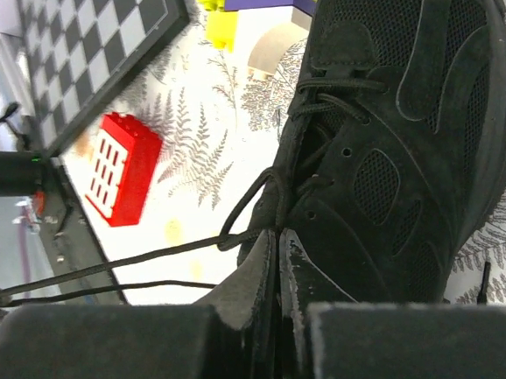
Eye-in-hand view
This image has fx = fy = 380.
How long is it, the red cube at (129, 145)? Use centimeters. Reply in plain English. At full length, the red cube at (129, 145) measures close to 10.4cm.
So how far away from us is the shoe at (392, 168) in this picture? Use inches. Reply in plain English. The z-distance from the camera to the shoe at (392, 168) is 6.1in.
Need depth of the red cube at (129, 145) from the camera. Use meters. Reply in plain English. The depth of the red cube at (129, 145) is 0.350m.
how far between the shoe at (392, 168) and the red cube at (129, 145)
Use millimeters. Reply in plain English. As the crow flies, the shoe at (392, 168) to the red cube at (129, 145) is 273mm.
